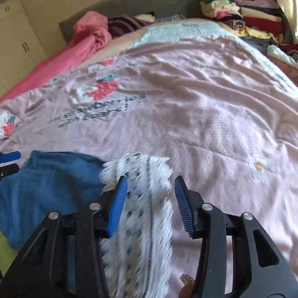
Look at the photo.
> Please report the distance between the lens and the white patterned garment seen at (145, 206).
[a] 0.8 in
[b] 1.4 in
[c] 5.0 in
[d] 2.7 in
[c] 5.0 in
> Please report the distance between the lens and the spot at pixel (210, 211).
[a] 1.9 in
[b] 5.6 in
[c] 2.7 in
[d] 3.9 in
[c] 2.7 in
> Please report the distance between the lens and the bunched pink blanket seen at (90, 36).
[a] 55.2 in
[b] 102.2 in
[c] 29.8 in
[c] 29.8 in
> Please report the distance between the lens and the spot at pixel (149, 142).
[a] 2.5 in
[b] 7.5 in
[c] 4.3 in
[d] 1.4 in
[b] 7.5 in
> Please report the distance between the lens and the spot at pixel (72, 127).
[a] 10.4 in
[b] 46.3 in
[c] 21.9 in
[a] 10.4 in
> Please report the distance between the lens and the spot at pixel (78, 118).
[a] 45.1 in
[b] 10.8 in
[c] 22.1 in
[b] 10.8 in
